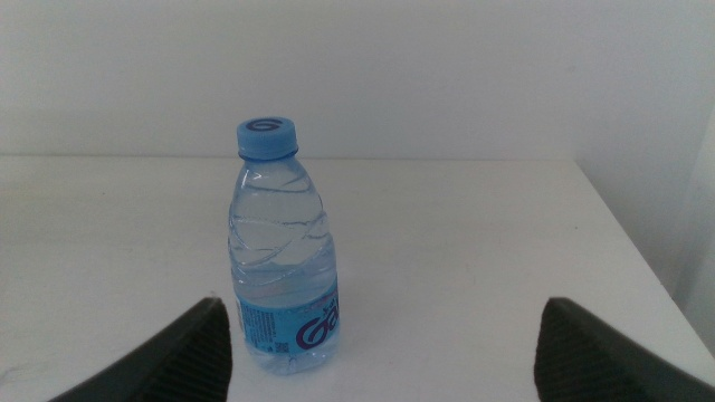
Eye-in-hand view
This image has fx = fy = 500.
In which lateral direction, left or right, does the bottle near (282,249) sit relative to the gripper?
left

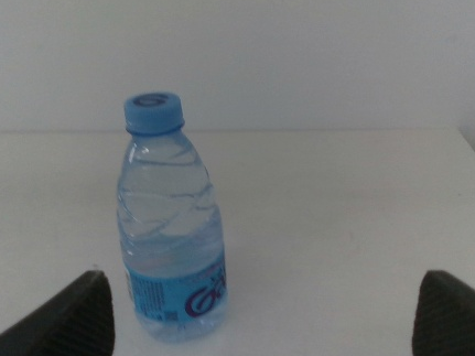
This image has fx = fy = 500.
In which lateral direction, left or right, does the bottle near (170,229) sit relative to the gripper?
left

